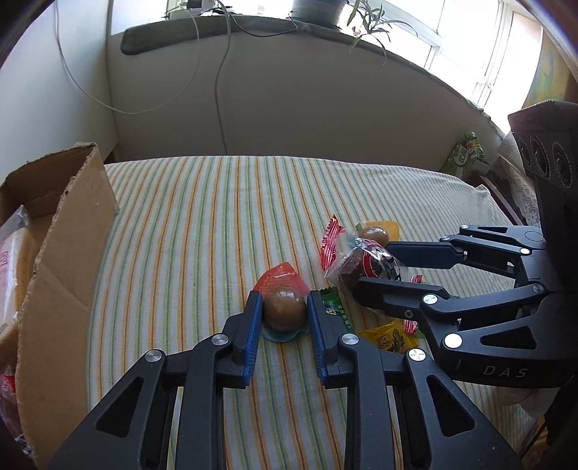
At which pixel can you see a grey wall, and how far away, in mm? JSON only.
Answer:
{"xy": [307, 108], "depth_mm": 491}

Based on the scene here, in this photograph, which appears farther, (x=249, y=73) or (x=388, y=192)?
(x=249, y=73)

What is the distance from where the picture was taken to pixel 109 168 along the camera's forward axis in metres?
0.18

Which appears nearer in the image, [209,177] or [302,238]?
[302,238]

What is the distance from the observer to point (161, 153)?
1.657ft

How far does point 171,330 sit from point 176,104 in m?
0.52

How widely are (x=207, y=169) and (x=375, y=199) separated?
0.560ft

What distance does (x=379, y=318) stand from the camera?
132 mm

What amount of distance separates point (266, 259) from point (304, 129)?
0.50 m

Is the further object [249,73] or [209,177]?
[249,73]

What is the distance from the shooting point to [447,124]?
0.57 metres

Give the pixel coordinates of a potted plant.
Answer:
(318, 11)

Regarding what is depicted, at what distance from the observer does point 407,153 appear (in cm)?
66.2

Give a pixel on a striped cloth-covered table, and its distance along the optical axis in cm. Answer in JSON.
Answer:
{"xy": [188, 231], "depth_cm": 15.1}

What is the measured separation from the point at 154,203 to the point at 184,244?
5.6cm

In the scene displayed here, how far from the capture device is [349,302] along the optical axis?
13.9 centimetres

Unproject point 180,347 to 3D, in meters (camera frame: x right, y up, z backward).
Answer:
(-0.058, -0.059, -0.103)

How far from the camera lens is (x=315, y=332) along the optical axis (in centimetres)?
8.6

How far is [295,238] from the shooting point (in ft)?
0.54

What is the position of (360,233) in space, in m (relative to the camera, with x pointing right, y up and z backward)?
(0.059, 0.005, -0.168)
